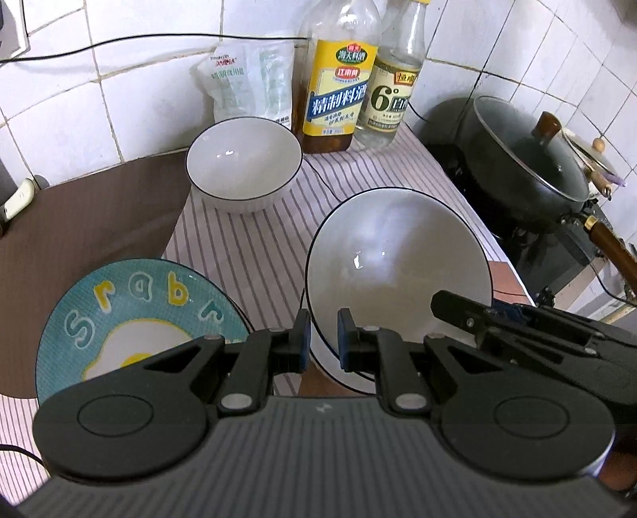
(1) Report the depth value at the surface at x=195, y=70. Answer in inches.
Solution: About 11.2 inches.
(2) the depth at the surface at x=340, y=487? Answer in inches.
Solution: It's about 1.5 inches away.
(3) Seen from the camera, which is farther off, the surface at x=118, y=283 or the surface at x=199, y=53?
Solution: The surface at x=199, y=53 is the farther one.
